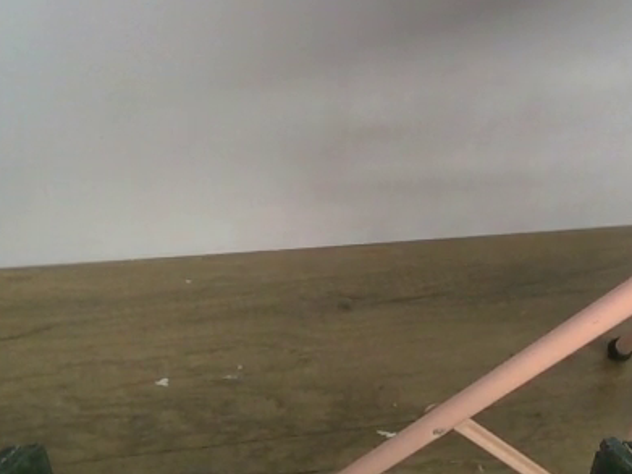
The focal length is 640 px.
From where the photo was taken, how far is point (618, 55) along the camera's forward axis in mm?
590

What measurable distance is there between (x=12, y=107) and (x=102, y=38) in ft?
0.333

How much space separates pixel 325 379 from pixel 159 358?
142mm

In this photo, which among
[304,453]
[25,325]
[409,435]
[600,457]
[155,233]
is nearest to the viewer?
[600,457]

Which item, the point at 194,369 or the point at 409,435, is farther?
the point at 194,369

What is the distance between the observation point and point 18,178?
0.575 m

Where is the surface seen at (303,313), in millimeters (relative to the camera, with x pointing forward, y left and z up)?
(585, 12, -70)

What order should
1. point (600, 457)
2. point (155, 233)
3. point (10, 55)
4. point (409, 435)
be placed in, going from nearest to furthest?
point (600, 457) → point (409, 435) → point (10, 55) → point (155, 233)

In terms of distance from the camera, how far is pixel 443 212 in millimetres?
670

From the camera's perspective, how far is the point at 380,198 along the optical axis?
64.6cm

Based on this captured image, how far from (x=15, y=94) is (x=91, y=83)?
0.064 meters

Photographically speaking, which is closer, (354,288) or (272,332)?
(272,332)

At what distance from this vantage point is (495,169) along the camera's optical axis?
0.646m

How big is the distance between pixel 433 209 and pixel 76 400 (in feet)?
1.274

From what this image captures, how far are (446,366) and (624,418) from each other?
0.475 feet

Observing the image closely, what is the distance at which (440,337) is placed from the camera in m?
0.565

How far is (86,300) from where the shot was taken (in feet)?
1.935

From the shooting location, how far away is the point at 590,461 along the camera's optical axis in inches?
18.36

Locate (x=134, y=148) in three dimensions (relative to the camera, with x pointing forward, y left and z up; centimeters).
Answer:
(57.4, 16.3, 8.0)

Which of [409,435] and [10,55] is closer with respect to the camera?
[409,435]

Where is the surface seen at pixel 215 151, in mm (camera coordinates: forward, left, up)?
(588, 93, 79)

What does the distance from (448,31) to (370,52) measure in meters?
0.070

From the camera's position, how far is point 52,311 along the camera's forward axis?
0.576 meters
